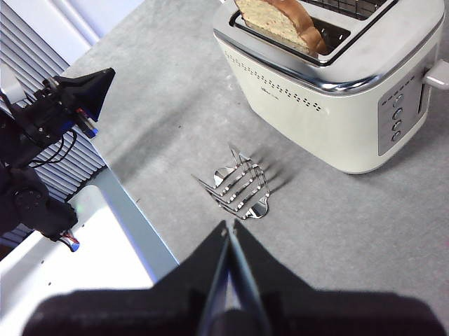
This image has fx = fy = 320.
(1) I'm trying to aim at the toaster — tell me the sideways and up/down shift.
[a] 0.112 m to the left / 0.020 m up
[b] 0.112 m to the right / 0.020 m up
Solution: b
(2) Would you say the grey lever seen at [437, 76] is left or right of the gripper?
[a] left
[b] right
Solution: b
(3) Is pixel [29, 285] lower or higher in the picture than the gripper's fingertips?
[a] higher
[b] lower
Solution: b
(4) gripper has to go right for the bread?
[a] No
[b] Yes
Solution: b
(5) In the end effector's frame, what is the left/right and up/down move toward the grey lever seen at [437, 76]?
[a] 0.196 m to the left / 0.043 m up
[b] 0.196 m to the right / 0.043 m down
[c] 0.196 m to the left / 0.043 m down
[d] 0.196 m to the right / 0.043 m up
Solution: d
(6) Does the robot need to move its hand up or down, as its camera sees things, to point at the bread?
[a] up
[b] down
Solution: a
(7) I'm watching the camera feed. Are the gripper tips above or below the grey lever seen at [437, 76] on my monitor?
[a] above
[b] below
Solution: b
